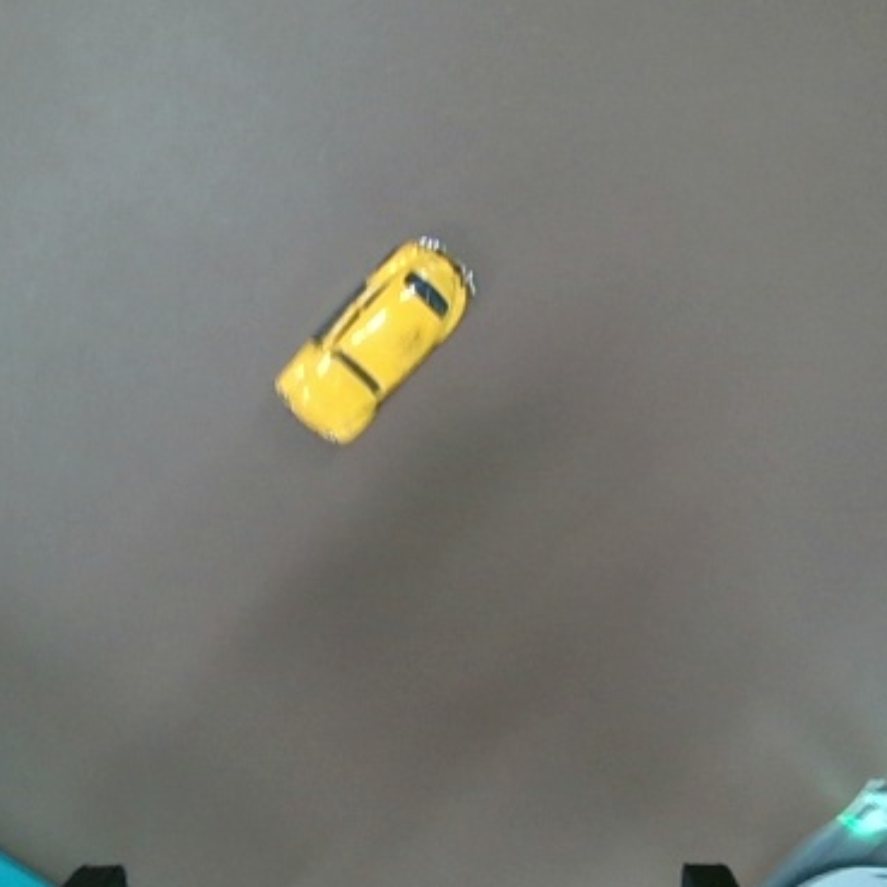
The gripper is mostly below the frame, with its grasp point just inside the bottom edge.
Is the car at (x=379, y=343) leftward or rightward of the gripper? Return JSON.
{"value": "left"}

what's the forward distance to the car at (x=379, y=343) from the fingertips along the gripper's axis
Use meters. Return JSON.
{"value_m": 0.285}

